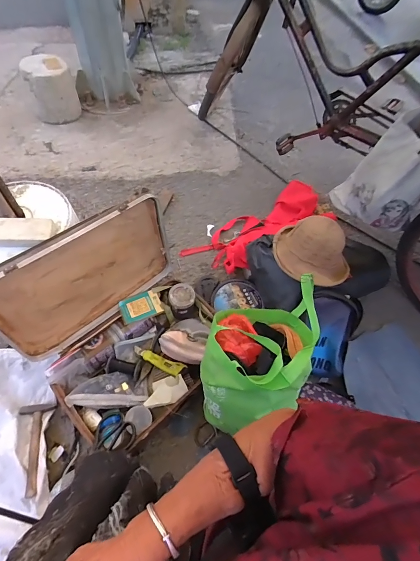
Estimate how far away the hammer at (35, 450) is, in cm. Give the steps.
Edge pixels: (47, 403), (25, 497)
Real size across the line of sight ≈ 25.2 cm
Size in the image = √((47 − 25)² + (497 − 403)²) = 97 px
Focal length ≈ 300 px
Distance from the camera = focal length × real size / size in the image = 300 × 25.2 / 97 = 77.9 cm
